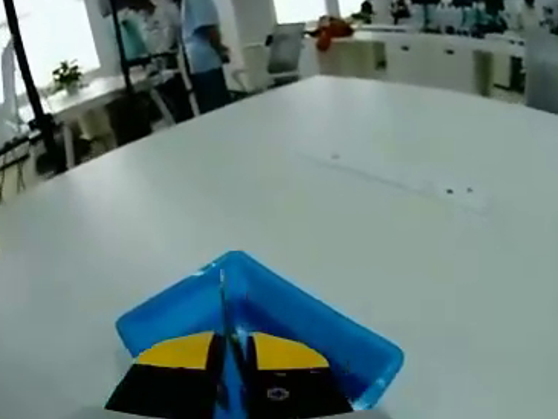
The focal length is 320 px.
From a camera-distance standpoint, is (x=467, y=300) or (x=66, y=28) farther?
(x=66, y=28)

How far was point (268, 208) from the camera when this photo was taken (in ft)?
1.38

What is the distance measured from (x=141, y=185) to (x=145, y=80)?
168.6 cm

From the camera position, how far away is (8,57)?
0.54 meters

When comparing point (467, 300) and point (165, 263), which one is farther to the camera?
point (165, 263)

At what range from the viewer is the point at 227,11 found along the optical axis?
3329mm

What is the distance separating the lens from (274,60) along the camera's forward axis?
2.10 metres

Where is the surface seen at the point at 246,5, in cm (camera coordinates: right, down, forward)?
(-31.7, -248.4, 337.4)

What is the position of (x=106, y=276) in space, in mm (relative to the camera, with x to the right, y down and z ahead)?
(-195, 81, 329)

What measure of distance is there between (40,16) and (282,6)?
356.0 centimetres

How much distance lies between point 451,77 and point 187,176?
228.6 cm

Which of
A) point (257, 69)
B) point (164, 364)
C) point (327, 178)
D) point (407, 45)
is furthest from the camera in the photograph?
point (257, 69)

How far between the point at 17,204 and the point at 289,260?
583 mm

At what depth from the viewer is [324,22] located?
106.13 inches

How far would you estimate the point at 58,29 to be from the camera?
285.3 centimetres

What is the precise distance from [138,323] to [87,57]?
4333 millimetres

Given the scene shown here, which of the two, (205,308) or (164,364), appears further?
(205,308)

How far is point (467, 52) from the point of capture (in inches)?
72.99

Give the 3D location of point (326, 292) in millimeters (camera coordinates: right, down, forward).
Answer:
(45, 77, 291)

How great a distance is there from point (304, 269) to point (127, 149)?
0.57m

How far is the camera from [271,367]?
82 mm

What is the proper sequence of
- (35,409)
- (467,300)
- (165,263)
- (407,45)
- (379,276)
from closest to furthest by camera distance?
(35,409)
(467,300)
(379,276)
(165,263)
(407,45)

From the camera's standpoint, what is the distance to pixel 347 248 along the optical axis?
1.113 feet
